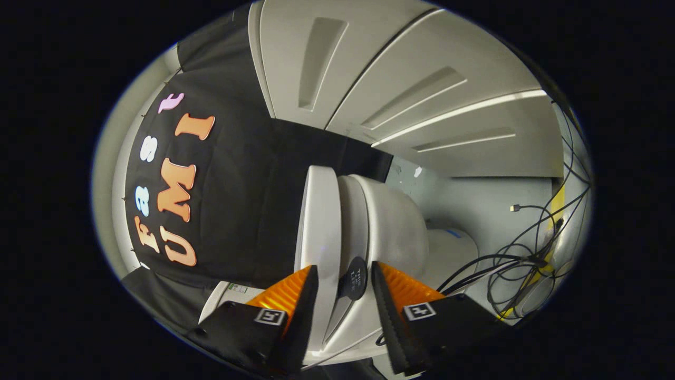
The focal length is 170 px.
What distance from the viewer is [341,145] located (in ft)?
3.58

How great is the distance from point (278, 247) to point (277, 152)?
0.70m

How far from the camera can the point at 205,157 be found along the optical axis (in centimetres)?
75.4

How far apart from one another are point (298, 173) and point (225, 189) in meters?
0.47

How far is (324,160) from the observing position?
1.06m

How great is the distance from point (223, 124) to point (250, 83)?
380mm

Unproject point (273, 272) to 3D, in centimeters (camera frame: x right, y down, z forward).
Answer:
(-49.6, 65.3, 102.1)

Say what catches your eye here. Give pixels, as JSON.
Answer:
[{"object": "toilet lid", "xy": [319, 221]}, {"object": "bowl", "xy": [401, 232]}, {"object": "seat", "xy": [353, 221]}]

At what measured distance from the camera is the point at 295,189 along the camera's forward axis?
101.4 cm

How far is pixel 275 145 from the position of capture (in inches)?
36.24

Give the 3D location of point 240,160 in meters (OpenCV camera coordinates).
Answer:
(-0.602, -0.216, 0.854)

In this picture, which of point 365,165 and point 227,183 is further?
point 365,165

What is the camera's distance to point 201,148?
730 millimetres

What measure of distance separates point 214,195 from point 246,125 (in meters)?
0.52

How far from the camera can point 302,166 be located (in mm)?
1008

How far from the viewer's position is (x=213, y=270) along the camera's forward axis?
0.83m

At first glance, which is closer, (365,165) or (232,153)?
(232,153)
